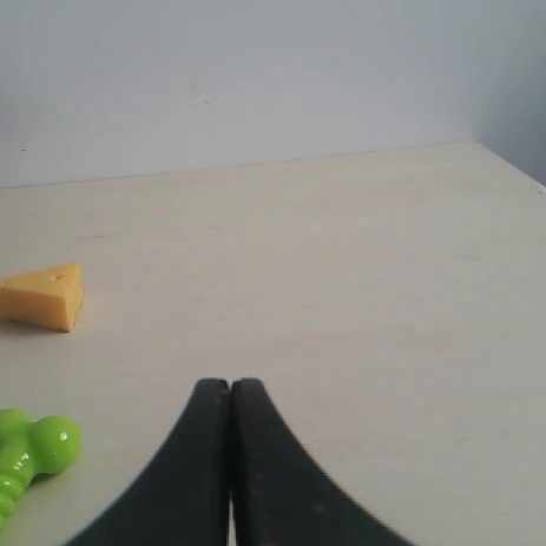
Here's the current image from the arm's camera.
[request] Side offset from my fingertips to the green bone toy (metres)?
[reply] 0.108 m to the left
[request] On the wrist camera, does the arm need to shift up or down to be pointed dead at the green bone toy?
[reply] down
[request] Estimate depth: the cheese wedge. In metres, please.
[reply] about 0.424 m
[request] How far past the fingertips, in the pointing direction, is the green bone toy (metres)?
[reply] about 0.156 m
